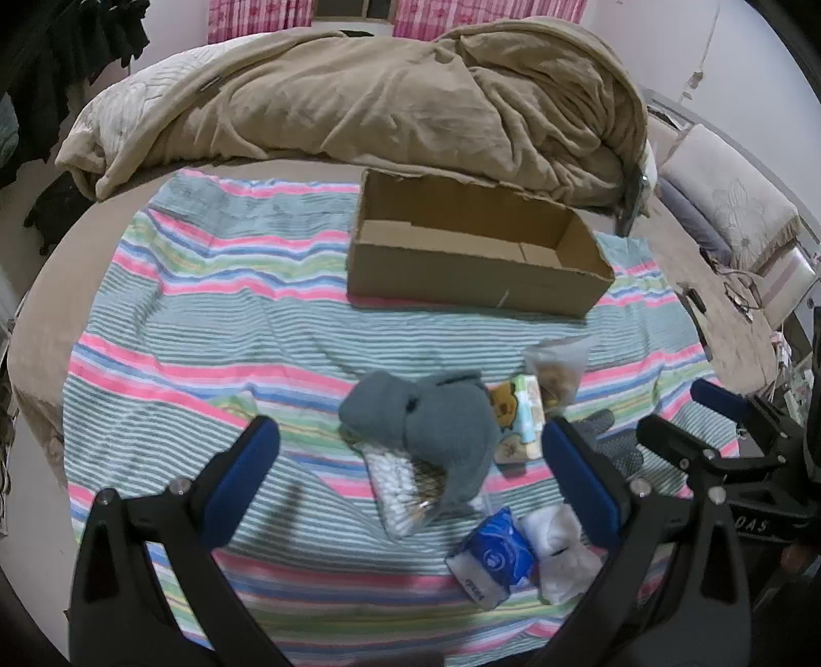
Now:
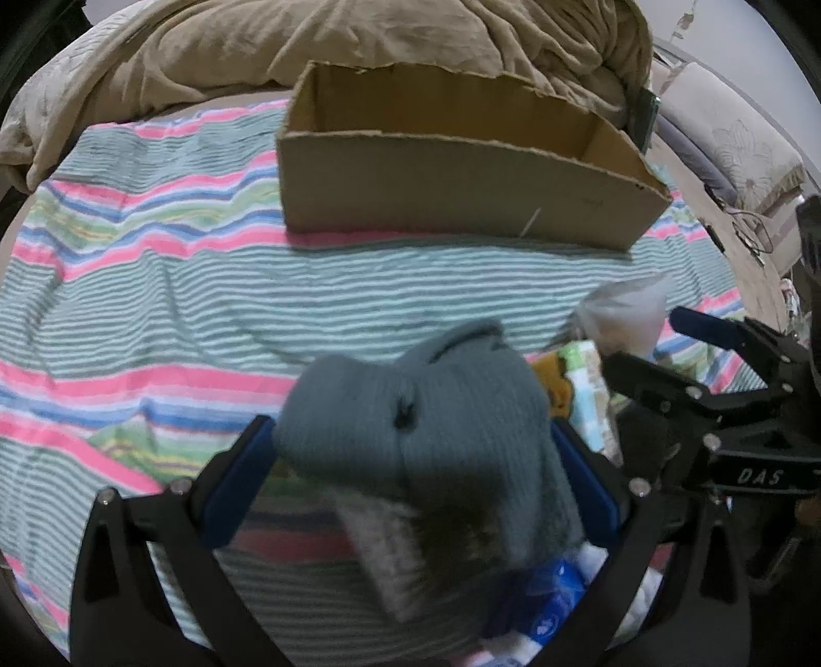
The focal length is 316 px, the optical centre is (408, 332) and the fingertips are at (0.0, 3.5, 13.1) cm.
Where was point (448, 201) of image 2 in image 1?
[449, 285]
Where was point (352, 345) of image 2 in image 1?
[385, 365]
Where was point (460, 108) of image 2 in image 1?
[466, 208]
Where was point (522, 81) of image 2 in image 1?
[513, 188]
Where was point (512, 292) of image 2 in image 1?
[485, 343]
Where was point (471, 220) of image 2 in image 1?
[463, 297]
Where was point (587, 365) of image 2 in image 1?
[528, 389]
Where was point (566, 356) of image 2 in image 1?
[515, 383]
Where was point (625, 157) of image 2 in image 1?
[586, 246]
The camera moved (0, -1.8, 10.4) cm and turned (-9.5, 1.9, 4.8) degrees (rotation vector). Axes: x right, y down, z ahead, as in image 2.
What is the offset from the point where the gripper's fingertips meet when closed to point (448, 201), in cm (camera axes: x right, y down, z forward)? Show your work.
In image 1: (449, 285)
Lens distortion: too large to triangulate
Depth by eye ≈ 15.3 cm
Right of the camera ≈ 2.1 cm
Down from the camera ≈ -6.8 cm
Offset = (right, down, depth) - fingertips = (2.1, -6.8, 15.3) - (0.0, 3.5, 13.1) = (2.1, -10.3, 2.2) cm
Between the fingers? no
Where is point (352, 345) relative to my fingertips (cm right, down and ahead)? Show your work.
In image 1: (385, 365)
Lens distortion: small
With the camera's turn undone = (385, 365) rotated by (9.5, -1.9, -4.8) degrees = (375, 315)
Shift in y = 315 - 345 = -30 px
Pixels from centre = 315 - 332 = -17 px
Depth = (focal length × move down - pixels from centre × move ahead) / shift = (316 × (-1.8) - (-17) × 10.4) / (-30) = (-568.8 - (-176.8)) / (-30) = -392 / (-30) = 13.1 cm
Right of the camera = (x - centre x) × depth / focal length = (352 - 408) × 13.1 / 316 = -2.3 cm
Down from the camera = (y - centre y) × depth / focal length = (345 - 332) × 13.1 / 316 = 0.5 cm
Offset = (right, down, depth) - fingertips = (-2.3, 0.5, 13.1) - (0.0, 3.5, 13.1) = (-2.3, -3.0, 0.0) cm
Between the fingers? no
